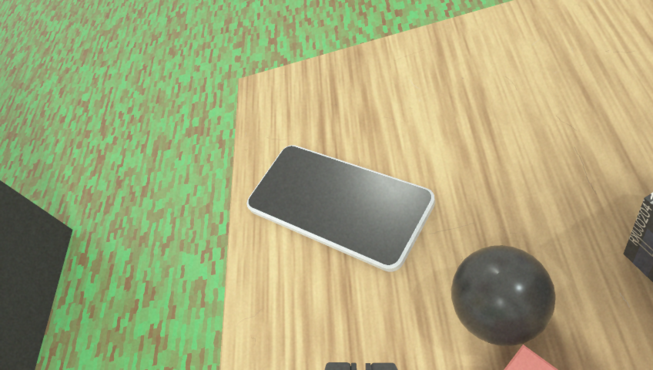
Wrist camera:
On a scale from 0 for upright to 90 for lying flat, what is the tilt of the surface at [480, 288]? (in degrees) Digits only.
65
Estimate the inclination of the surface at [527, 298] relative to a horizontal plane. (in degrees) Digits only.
37
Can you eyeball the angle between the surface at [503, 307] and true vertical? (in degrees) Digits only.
54
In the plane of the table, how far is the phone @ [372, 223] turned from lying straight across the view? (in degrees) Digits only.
32
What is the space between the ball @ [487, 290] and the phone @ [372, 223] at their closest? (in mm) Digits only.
46
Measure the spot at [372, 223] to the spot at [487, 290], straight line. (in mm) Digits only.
115
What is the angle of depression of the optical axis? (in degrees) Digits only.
52
